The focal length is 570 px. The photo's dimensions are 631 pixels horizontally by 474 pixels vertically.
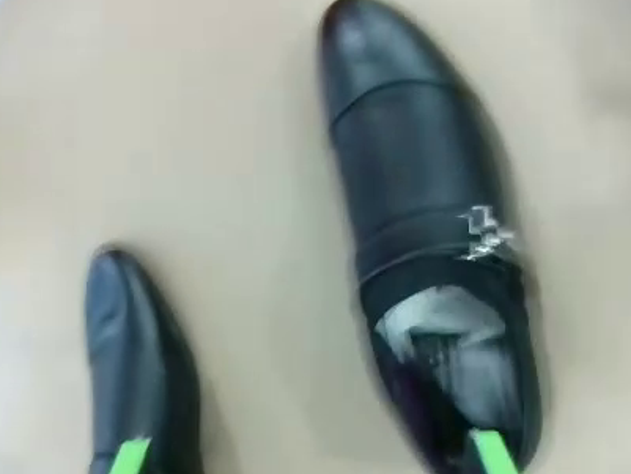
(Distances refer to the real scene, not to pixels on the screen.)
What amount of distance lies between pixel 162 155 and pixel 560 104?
259 millimetres

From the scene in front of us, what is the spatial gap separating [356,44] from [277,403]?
233 millimetres

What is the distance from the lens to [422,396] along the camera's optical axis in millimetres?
244

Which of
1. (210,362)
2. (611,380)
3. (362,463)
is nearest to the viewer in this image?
(611,380)

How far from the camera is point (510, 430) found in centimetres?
23.7

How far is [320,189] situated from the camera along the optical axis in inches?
13.73

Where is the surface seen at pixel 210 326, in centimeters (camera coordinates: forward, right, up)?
(38.4, -7.2, -6.1)

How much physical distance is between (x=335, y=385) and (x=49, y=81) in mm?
324

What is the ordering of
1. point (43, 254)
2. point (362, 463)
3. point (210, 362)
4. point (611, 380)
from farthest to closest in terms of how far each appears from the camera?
point (43, 254), point (210, 362), point (362, 463), point (611, 380)

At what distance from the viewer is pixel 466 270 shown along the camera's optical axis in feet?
0.769

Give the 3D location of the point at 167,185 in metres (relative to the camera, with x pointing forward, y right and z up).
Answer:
(0.385, -0.102, 0.037)

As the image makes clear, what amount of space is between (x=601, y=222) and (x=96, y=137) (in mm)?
348

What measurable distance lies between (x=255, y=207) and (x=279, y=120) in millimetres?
57

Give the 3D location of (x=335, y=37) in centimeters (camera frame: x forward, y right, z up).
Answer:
(30.3, 1.1, 11.0)

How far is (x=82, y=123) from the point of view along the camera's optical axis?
408 millimetres

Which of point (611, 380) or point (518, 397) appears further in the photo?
point (611, 380)

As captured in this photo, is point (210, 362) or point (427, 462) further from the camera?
point (210, 362)

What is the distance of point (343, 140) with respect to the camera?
0.980ft

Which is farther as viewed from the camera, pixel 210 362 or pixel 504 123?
pixel 210 362

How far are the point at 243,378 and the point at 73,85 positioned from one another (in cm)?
25.9

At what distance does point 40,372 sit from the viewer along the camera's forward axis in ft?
1.469

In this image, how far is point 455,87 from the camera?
287mm

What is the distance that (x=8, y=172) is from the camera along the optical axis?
441 mm
